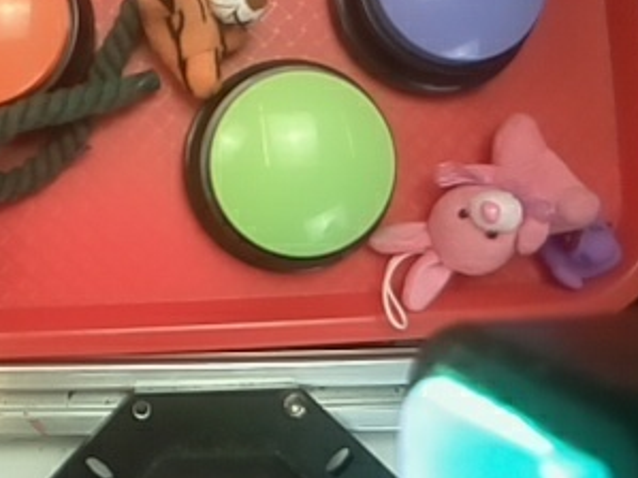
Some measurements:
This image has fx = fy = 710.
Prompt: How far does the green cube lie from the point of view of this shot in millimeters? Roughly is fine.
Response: No green cube visible

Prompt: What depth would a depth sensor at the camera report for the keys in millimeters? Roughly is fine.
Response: Not visible

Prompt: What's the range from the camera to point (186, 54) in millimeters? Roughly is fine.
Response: 270 mm

